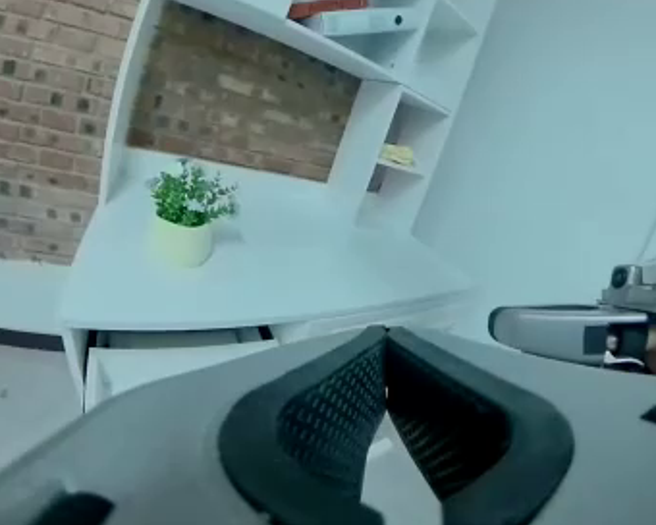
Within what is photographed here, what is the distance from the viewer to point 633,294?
0.498 ft

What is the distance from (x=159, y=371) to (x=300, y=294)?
0.993 feet

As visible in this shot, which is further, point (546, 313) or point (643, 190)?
point (643, 190)

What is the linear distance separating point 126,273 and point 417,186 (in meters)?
0.940

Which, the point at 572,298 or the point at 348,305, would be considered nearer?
the point at 348,305

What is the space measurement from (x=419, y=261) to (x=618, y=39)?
1.132 m

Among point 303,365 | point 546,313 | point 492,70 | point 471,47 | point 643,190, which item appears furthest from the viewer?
point 492,70

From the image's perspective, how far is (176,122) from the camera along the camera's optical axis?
81.2cm

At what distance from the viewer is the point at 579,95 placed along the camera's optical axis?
0.700m

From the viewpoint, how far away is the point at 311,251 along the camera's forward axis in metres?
0.752

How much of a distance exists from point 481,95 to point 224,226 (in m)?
1.180

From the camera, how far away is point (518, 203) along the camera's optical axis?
38.01 inches

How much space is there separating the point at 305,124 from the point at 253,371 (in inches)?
41.89

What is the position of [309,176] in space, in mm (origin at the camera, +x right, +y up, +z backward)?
(-79, 336, -1131)

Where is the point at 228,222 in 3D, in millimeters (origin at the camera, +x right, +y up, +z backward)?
(-252, 93, -736)

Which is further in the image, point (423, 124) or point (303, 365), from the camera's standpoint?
point (423, 124)

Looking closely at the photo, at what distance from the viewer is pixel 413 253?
0.949m

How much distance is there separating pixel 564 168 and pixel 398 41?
75.5 centimetres

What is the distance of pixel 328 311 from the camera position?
0.577 meters

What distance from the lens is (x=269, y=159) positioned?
1016 mm

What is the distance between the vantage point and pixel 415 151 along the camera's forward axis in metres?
1.029

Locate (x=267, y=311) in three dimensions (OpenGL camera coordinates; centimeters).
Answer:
(-10.4, -8.5, -51.8)

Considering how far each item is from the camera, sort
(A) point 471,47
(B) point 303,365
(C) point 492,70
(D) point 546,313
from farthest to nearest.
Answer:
(C) point 492,70 > (A) point 471,47 > (D) point 546,313 > (B) point 303,365
